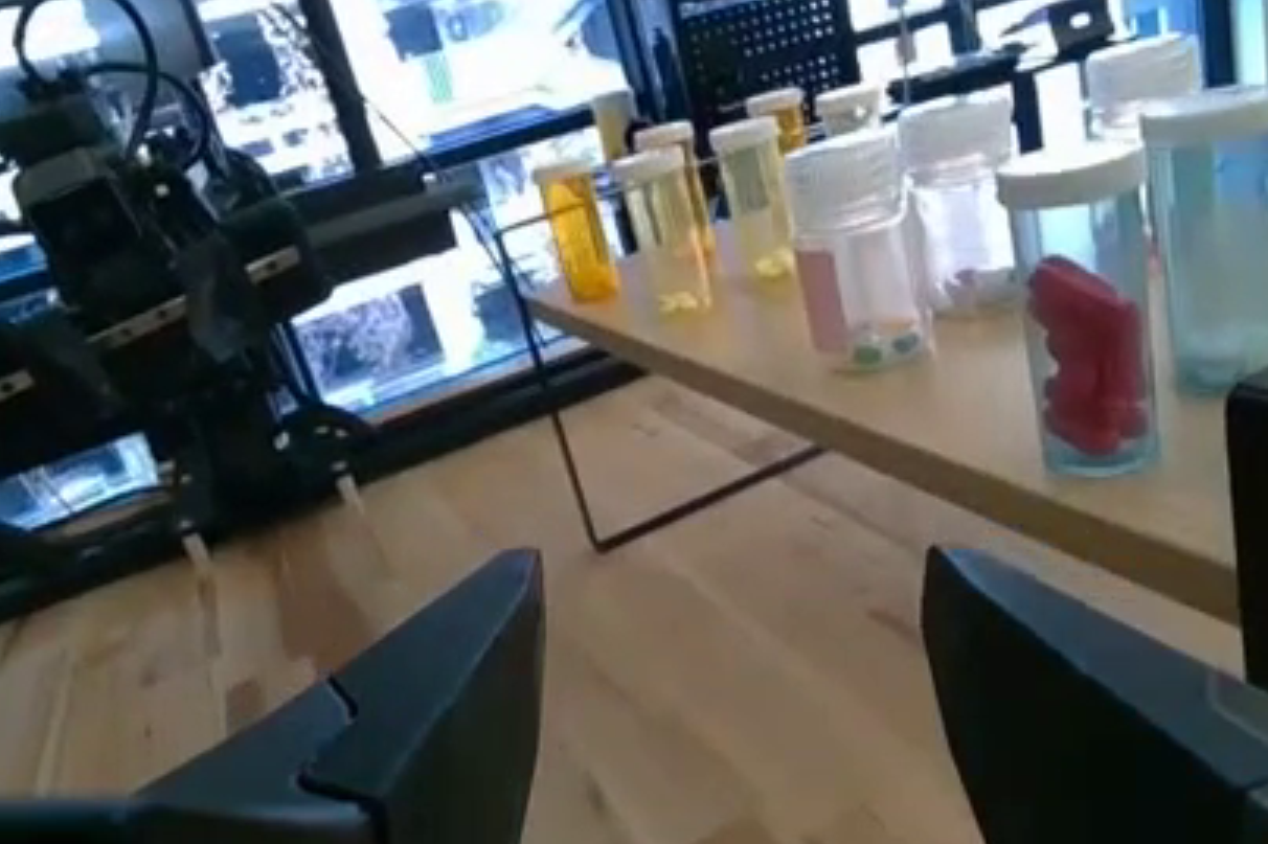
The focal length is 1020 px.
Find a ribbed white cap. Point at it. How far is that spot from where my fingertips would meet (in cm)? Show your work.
Where the fingertips would meet: at (753, 587), depth ≈ 10.9 cm
Ribbed white cap: at (839, 170), depth ≈ 27.2 cm
Forward = object depth − fingertip depth = 27.2 − 10.9 = 16.3 cm
Right of the fingertips ≈ 3.9 cm
Down from the fingertips ≈ -8.3 cm
Total distance = √(forward² + right² + down²) = √(16.3² + 3.9² + (-8.3)²) = 18.7 cm
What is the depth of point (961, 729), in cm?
9.6
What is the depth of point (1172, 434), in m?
0.209
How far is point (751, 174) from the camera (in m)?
0.386
